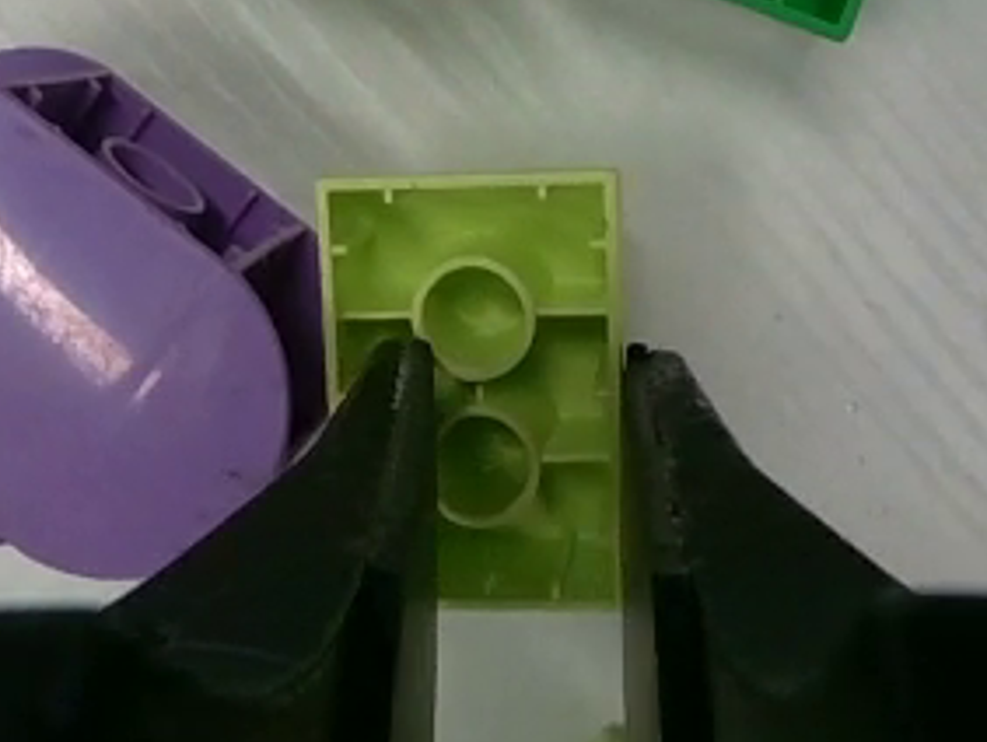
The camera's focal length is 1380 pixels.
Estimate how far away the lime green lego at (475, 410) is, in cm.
14.0
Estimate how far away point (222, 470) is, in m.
0.14
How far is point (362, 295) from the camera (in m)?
0.14
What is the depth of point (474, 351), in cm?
13.8
